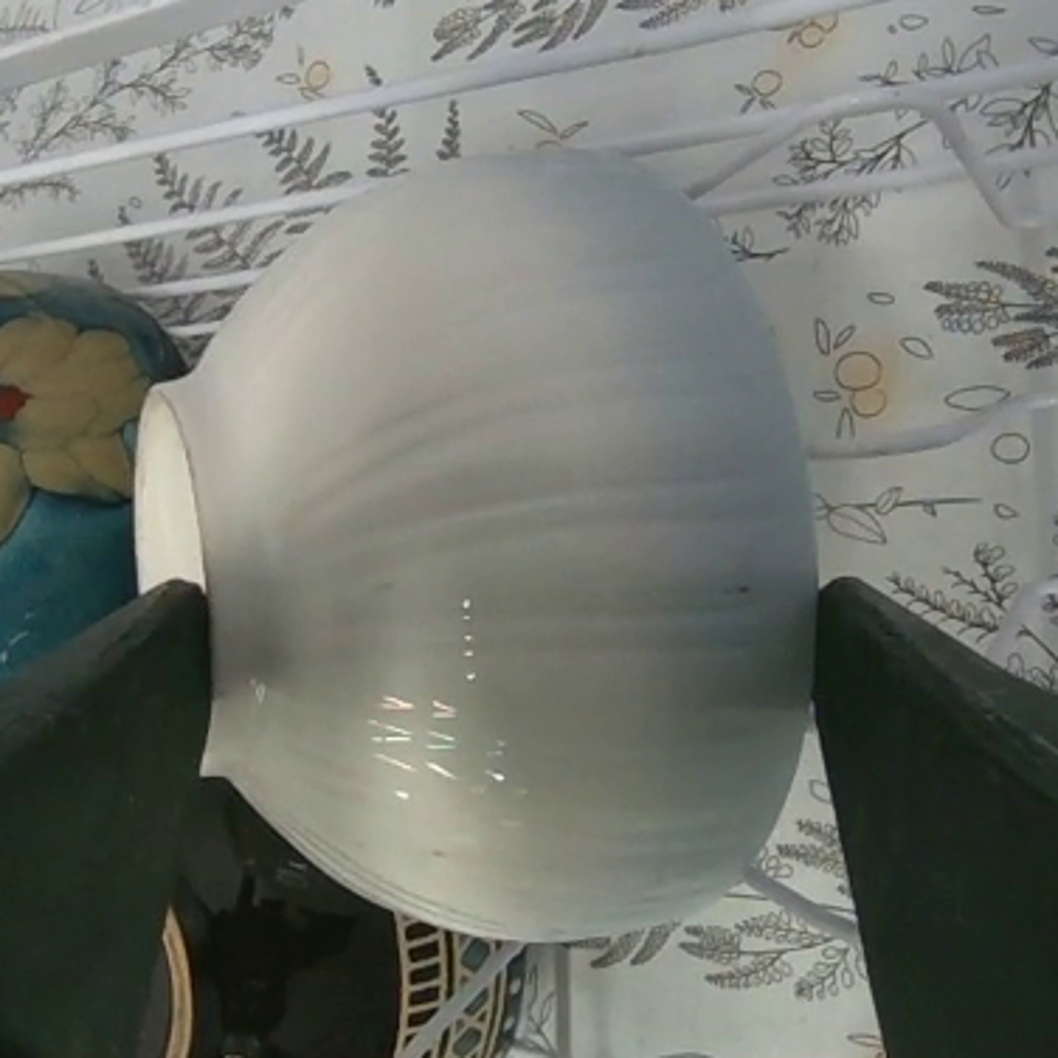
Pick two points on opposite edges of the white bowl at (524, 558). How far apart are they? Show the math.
Physical span ≈ 9.8 cm
Edges: (442, 164), (513, 940)
Apparent span = √((513 - 442)² + (940 - 164)²) = 779 px
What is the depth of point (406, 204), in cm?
15.5
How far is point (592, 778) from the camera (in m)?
0.14
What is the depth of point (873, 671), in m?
0.12
